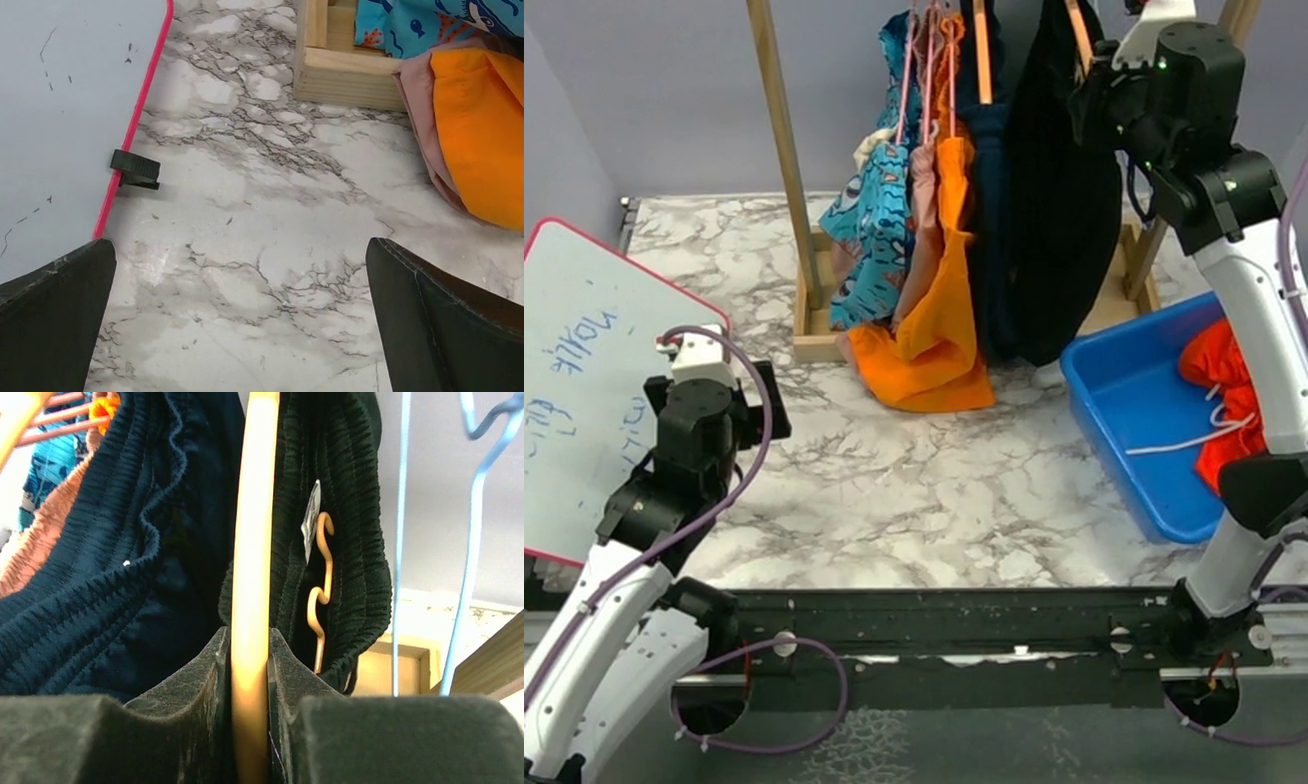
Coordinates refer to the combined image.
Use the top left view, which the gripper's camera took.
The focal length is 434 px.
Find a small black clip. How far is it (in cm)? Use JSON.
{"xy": [134, 170], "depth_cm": 28.3}
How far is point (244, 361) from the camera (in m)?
0.300
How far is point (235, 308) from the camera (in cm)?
30.9
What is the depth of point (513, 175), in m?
0.286
